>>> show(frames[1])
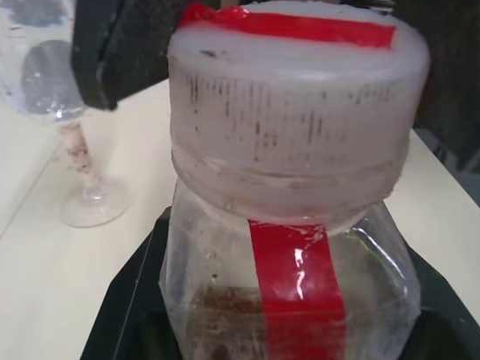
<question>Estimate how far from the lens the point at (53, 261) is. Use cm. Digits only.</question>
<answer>26.6</answer>
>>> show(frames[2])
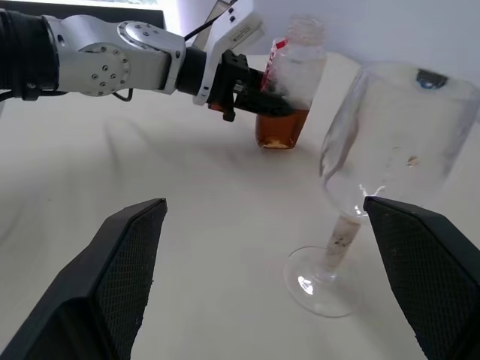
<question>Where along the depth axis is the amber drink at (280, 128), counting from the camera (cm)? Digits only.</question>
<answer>38.8</answer>
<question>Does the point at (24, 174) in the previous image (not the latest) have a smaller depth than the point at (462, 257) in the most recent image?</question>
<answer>No.</answer>
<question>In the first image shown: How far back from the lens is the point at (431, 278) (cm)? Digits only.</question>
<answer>6.5</answer>
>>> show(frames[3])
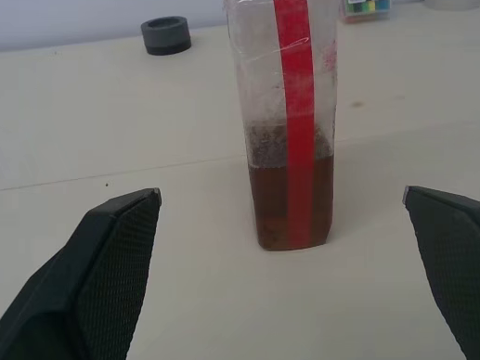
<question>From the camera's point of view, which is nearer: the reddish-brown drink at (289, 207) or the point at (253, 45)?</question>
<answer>point at (253, 45)</answer>
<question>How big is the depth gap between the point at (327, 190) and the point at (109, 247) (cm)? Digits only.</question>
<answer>11.3</answer>
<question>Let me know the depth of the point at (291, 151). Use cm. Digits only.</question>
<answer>16.9</answer>
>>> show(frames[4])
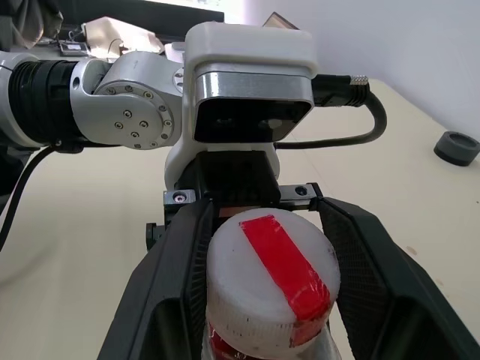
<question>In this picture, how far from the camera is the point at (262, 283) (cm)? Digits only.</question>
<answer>7.3</answer>
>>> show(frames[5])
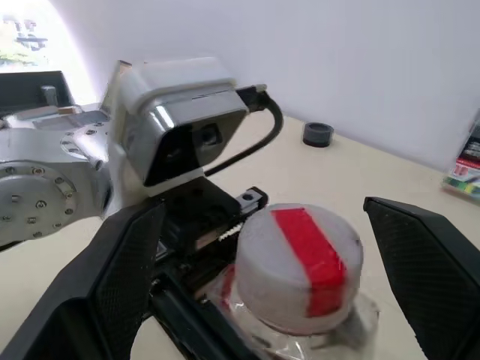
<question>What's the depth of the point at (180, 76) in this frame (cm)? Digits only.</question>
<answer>11.2</answer>
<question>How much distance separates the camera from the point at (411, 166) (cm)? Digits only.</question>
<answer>58.8</answer>
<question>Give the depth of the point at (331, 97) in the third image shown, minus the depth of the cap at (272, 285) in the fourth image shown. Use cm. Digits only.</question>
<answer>8.4</answer>
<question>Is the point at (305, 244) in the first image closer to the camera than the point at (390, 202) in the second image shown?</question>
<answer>Yes.</answer>
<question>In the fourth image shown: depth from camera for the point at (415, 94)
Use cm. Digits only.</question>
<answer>72.3</answer>
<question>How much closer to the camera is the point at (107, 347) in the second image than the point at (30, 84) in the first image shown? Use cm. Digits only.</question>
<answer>15.5</answer>
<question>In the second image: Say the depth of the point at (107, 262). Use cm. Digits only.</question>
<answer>6.2</answer>
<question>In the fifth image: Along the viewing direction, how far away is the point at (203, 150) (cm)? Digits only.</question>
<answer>13.4</answer>
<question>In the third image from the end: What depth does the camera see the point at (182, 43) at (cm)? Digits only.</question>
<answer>49.9</answer>
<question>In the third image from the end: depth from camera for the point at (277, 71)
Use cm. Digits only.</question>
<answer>14.9</answer>
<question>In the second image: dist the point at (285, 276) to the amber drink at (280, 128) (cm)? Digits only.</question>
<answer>20.4</answer>
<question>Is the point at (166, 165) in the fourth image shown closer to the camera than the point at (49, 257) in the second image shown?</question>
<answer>Yes.</answer>
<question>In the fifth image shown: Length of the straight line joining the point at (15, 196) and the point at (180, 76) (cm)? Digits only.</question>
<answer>12.9</answer>
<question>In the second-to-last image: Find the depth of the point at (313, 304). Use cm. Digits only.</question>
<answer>6.9</answer>
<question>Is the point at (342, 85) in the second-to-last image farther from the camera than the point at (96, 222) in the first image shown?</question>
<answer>No.</answer>
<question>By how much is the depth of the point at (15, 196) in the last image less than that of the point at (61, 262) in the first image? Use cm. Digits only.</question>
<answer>9.8</answer>
